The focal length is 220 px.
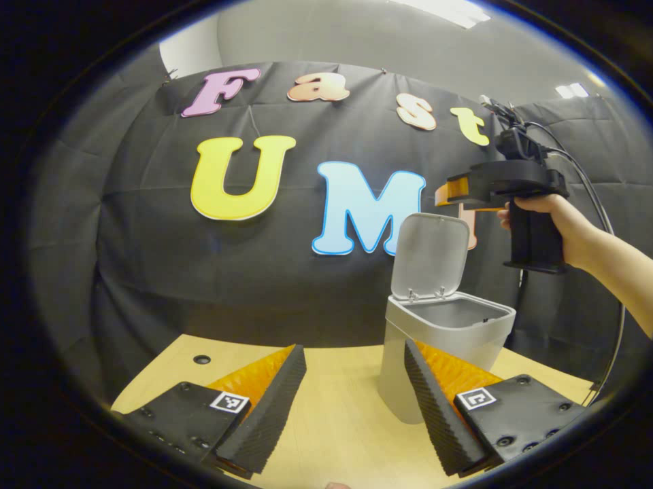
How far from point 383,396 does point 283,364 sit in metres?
0.46

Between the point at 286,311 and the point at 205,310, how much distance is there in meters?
0.30

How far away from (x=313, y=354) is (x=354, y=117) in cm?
101.1

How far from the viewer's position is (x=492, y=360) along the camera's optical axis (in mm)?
288

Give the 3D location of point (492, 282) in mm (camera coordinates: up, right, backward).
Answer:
(-196, 762, -777)

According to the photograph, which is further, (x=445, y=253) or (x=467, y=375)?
(x=445, y=253)

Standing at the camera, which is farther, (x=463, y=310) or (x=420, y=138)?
(x=420, y=138)

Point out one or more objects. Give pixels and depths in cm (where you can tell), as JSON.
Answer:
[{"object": "grey desktop bin", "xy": [444, 339], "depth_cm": 25.7}, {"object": "wooden table", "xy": [339, 421]}, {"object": "cable", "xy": [605, 224]}]

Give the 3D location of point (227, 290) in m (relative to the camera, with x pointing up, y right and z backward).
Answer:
(-0.172, -0.339, -0.670)

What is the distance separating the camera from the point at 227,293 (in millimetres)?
670

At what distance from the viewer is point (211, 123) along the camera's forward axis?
64.2 cm

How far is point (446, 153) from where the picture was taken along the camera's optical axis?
78.5 centimetres

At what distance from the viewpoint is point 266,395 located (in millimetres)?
76

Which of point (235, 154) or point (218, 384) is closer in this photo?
point (218, 384)

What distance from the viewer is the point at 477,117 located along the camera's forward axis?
0.83 m

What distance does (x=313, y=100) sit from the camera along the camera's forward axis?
70.3 cm

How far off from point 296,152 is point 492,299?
110.5cm

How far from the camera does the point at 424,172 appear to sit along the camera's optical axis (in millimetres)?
765
